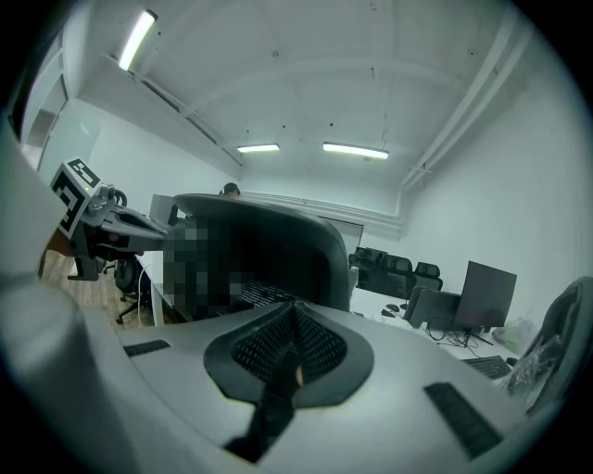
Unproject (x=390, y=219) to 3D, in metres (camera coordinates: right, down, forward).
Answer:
(2.392, -0.381, 3.220)

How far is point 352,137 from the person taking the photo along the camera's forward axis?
2.60m

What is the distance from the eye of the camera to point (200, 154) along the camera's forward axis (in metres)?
3.30

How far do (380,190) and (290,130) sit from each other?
2710 millimetres

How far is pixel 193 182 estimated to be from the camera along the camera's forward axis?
3.31 meters

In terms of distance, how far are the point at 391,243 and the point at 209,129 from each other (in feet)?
20.25

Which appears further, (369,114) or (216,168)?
(216,168)

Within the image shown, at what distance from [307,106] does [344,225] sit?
311.6cm

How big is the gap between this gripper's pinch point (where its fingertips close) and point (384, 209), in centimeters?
393.2

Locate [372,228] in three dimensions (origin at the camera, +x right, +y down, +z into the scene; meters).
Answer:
(2.098, -0.179, 3.633)

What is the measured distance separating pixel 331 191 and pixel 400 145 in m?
2.03

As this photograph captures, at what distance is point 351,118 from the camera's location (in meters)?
2.13

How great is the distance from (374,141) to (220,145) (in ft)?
14.46

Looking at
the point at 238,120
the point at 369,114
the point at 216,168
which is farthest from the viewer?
the point at 216,168

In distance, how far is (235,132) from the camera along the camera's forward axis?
329.0cm

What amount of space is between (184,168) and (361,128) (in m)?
4.40

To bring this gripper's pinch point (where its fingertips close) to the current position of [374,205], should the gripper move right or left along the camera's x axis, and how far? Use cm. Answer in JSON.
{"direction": "right", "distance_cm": 200.7}

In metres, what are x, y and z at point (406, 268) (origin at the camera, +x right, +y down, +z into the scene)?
(1.203, 0.371, 1.305)

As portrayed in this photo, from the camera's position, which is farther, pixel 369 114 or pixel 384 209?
pixel 384 209

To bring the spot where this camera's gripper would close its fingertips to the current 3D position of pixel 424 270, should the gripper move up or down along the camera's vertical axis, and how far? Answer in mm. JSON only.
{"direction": "down", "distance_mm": 429}

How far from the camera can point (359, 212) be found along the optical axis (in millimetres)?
3430

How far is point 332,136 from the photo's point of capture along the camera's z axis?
2.76 metres

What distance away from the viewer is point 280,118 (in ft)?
8.50

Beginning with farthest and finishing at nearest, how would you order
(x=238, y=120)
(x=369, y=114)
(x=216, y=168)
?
(x=216, y=168) > (x=238, y=120) > (x=369, y=114)

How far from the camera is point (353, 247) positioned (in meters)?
3.89

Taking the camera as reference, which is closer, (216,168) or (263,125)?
(263,125)

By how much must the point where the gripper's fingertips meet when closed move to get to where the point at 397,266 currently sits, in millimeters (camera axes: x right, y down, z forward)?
(1144, 309, 1284)
